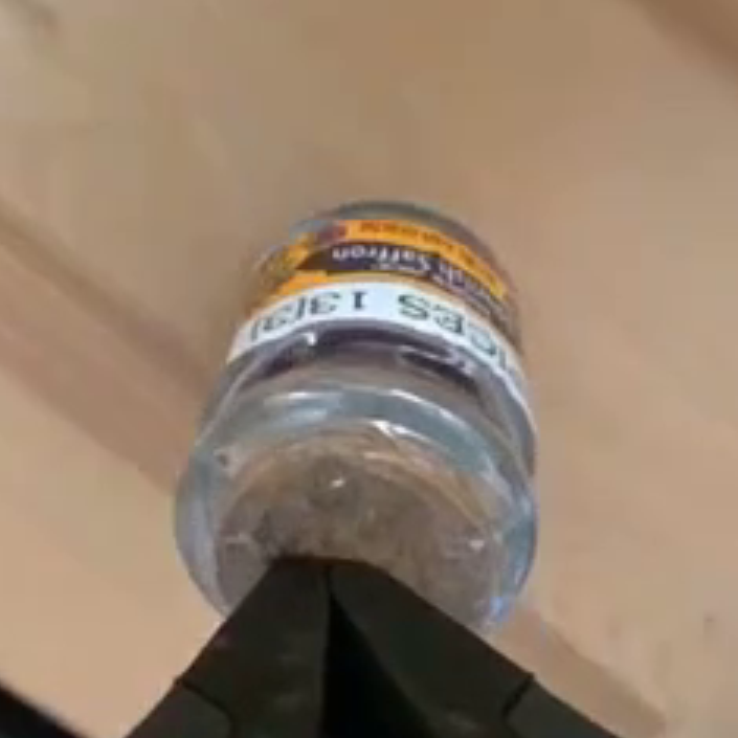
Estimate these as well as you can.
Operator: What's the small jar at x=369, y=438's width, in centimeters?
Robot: 3.4 cm
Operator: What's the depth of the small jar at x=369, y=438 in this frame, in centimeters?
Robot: 9.8 cm
